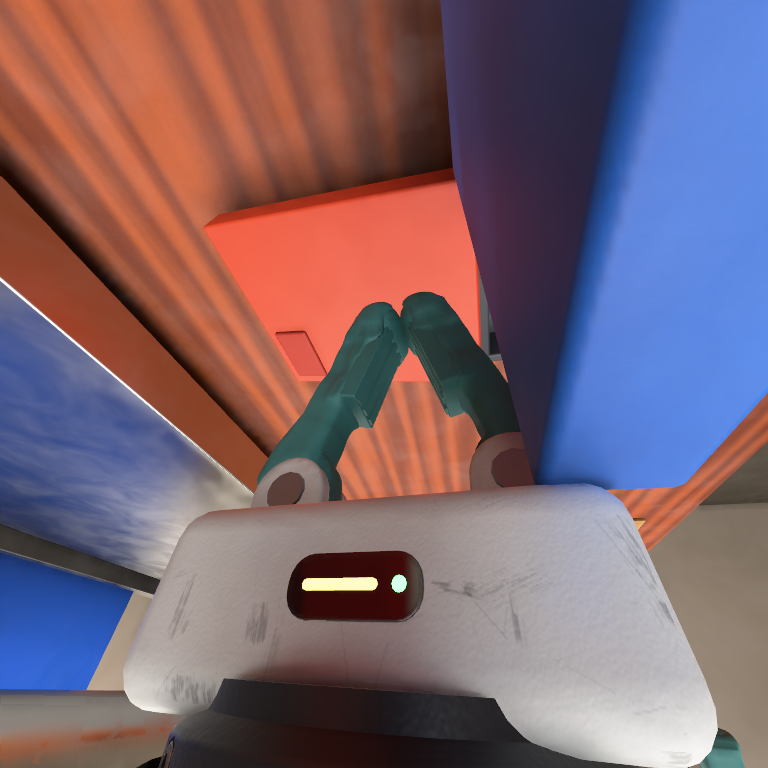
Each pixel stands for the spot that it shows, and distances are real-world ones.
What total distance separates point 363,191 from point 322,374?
0.480ft

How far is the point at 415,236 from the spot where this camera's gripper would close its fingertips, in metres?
0.079

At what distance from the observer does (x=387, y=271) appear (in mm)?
195

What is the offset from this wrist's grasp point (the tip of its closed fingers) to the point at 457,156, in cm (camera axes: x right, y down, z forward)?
(1.9, -6.1, 0.1)

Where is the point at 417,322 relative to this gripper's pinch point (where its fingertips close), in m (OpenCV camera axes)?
(0.003, 0.004, -0.019)

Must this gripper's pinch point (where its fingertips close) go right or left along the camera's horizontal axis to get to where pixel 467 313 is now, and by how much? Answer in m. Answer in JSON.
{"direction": "right", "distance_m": 0.044}

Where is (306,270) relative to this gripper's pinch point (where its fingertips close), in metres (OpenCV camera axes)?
(-0.056, -0.048, 0.086)

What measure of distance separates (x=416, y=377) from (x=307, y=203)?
14.0cm

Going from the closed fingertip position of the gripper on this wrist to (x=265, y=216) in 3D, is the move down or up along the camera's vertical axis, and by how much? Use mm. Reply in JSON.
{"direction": "up", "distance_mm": 72}

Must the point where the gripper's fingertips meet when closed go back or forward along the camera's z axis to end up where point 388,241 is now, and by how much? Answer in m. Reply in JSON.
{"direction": "forward", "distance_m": 0.061}

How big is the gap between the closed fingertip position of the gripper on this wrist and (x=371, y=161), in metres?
0.131

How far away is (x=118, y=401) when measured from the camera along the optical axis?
0.262 m

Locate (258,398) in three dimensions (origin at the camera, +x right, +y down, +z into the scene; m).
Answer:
(-0.138, 0.016, 0.362)

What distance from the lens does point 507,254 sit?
0.050 meters

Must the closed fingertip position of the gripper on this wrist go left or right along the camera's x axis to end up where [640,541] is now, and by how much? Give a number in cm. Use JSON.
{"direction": "right", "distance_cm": 2.3}

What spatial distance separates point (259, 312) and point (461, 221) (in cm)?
15.5

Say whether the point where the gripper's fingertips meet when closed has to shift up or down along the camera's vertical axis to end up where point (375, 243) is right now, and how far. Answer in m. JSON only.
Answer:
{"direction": "up", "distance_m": 0.055}

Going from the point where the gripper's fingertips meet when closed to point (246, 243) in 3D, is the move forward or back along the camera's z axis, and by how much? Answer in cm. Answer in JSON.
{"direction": "forward", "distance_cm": 8.1}

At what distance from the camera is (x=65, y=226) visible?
0.759ft

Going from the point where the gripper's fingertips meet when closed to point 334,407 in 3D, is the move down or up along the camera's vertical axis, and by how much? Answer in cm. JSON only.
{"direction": "down", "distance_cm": 3.0}
